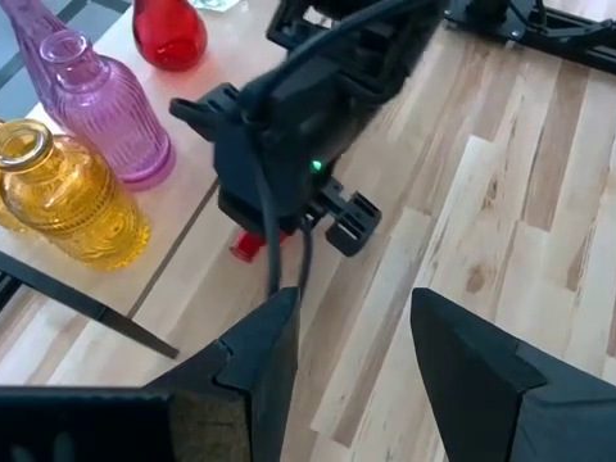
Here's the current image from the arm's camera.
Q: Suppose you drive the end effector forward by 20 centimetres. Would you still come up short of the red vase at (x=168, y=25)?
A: yes
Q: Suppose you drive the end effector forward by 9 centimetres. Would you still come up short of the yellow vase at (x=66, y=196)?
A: yes
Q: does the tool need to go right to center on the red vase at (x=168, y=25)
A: no
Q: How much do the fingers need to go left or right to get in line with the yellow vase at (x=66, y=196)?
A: left 16.4 centimetres
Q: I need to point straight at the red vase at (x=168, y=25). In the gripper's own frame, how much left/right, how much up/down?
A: left 15.3 centimetres and up 10.7 centimetres
